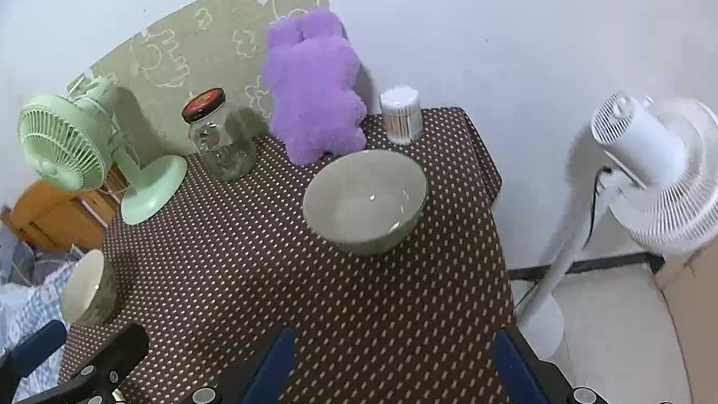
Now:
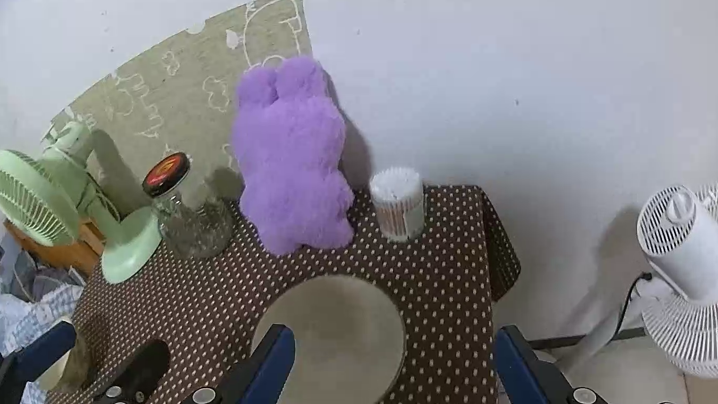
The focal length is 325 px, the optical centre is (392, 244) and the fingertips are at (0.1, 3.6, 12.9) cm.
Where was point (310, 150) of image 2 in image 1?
[334, 74]
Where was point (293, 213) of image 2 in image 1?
[319, 124]
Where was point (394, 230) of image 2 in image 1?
[399, 133]
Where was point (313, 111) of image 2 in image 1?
[335, 46]
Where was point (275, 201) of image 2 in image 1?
[303, 115]
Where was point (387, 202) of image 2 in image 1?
[394, 109]
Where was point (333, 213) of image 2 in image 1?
[351, 122]
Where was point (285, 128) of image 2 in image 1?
[312, 59]
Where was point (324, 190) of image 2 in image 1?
[344, 105]
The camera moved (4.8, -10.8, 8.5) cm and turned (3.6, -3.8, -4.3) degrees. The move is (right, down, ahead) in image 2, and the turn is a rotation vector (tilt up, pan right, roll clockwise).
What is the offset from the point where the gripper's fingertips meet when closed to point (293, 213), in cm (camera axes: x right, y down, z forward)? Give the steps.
Same point in image 1: (319, 124)
Lens distortion: too large to triangulate
Depth by eye ≈ 33.2 cm
Right of the camera ≈ -10.4 cm
Down from the camera ≈ -3.3 cm
Offset = (right, down, depth) - fingertips = (-10.4, -3.3, 33.2) - (0.1, 3.6, 12.9) = (-10.5, -6.9, 20.3) cm
Between the fingers? no
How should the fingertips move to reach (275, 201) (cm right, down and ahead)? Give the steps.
Same point in image 1: (303, 115)
Lens distortion: too large to triangulate
Depth by eye ≈ 32.7 cm
Right of the camera ≈ -12.4 cm
Down from the camera ≈ -4.5 cm
Offset = (right, down, depth) - fingertips = (-12.4, -4.5, 32.7) - (0.1, 3.6, 12.9) = (-12.5, -8.1, 19.8) cm
Between the fingers? no
